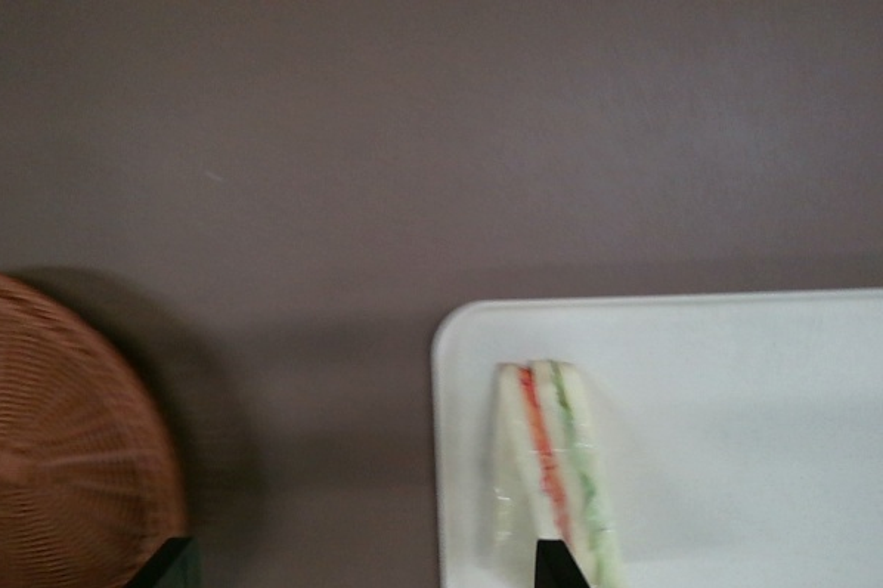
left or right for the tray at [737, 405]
Right
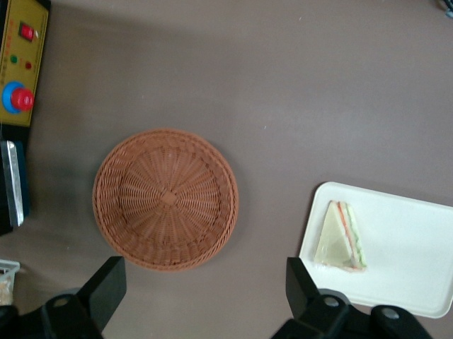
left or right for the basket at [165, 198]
Left
